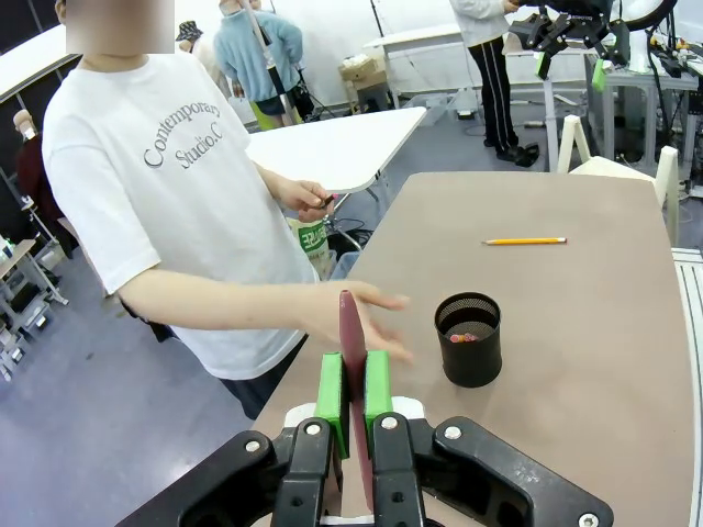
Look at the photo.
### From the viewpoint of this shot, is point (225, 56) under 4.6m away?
yes

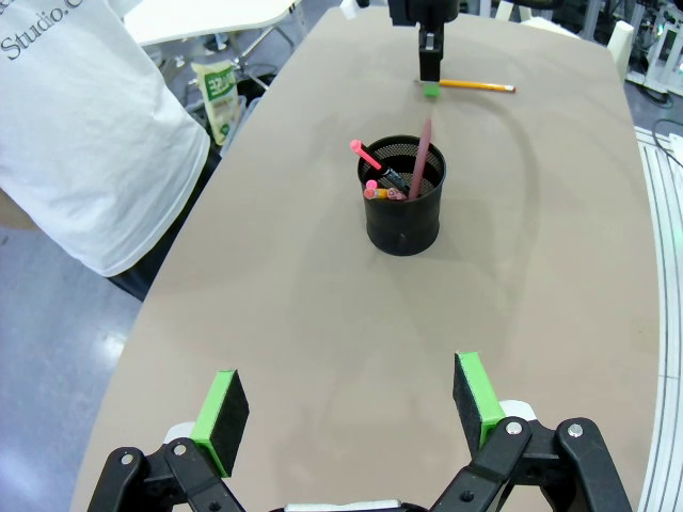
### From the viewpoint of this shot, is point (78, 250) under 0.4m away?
no

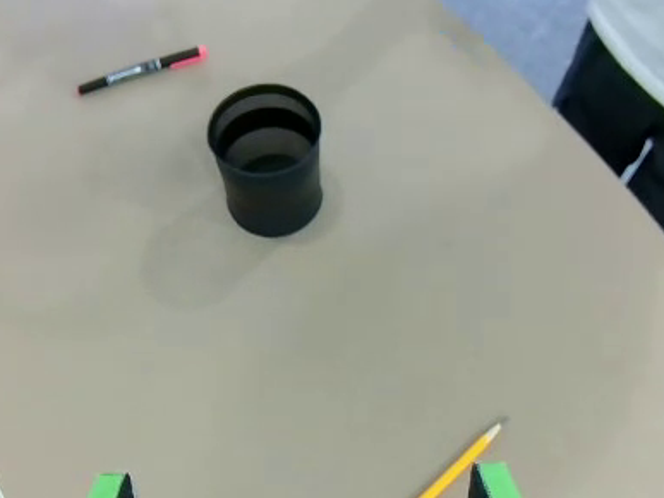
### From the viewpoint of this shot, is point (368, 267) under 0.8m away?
yes

